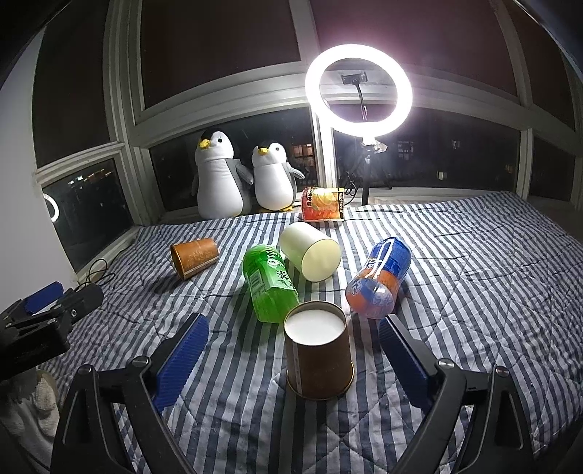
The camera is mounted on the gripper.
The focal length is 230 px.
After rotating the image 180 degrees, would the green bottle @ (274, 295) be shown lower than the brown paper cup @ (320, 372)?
yes

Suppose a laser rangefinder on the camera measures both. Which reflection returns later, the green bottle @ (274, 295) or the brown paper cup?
the green bottle

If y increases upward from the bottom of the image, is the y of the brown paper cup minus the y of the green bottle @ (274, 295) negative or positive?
negative

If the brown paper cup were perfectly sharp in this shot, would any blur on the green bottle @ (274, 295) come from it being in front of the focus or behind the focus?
behind the focus

